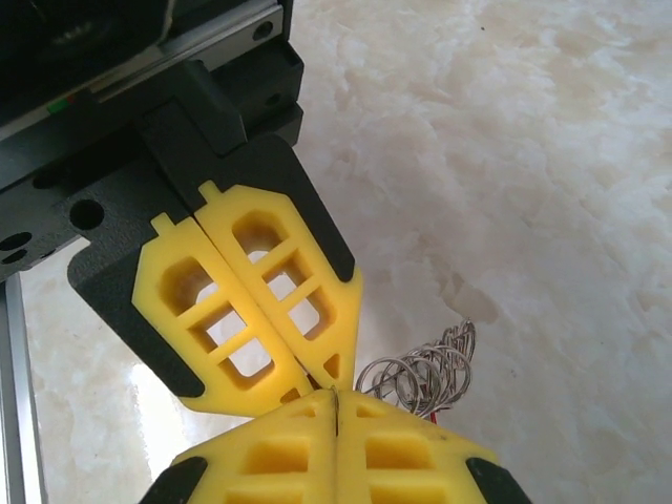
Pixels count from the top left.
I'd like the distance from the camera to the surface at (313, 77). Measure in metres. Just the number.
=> 0.377
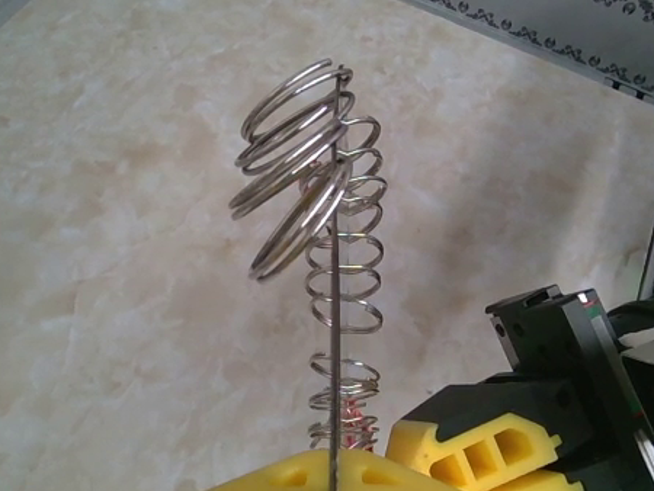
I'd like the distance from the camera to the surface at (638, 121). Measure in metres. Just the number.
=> 0.636
